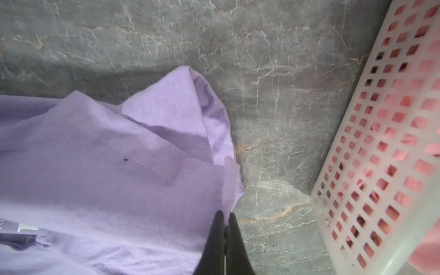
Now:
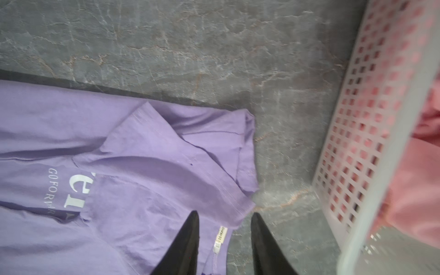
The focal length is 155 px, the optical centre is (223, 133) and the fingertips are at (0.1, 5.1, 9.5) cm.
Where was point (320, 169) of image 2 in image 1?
[321, 183]
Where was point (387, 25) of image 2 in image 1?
[434, 8]
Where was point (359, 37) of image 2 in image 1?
[386, 22]
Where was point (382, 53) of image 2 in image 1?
[421, 50]
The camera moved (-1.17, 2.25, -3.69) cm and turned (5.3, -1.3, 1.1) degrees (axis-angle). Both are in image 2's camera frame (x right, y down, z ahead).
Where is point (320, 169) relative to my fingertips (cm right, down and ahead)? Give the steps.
In image 1: (321, 183)
Lens distortion: small
Corrected for the turn = (321, 183) rotated by (-5.3, 1.3, -1.1) degrees = (331, 198)
Shift in y = 198 - 169 = 29 px
Pixels from centre = 198 - 133 = 65 px
Depth = (focal length * move down - pixels from centre * move ahead) / shift = (155 * 2.25 - 65 * (-3.69)) / 29 = (348.75 - (-239.85)) / 29 = 588.6 / 29 = 20.3 cm
Right of the camera ~ 12.7 cm
Down from the camera ~ 4.4 cm
Offset = (right, down, depth) - fingertips = (12.7, 4.4, 20.3) - (0.1, 5.1, 9.5) = (12.6, -0.7, 10.8) cm
Is that point where the fingertips would close? no
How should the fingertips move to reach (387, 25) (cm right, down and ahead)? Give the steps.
In image 1: (434, 8)
Lens distortion: small, but non-square pixels can throw off triangulation
Estimated depth ~ 13.6 cm
Right of the camera ~ 14.5 cm
Down from the camera ~ -8.9 cm
Offset = (right, down, depth) - fingertips = (14.5, -8.9, 13.6) - (0.1, 5.1, 9.5) = (14.4, -14.0, 4.1) cm
Is that point where the fingertips would close? no
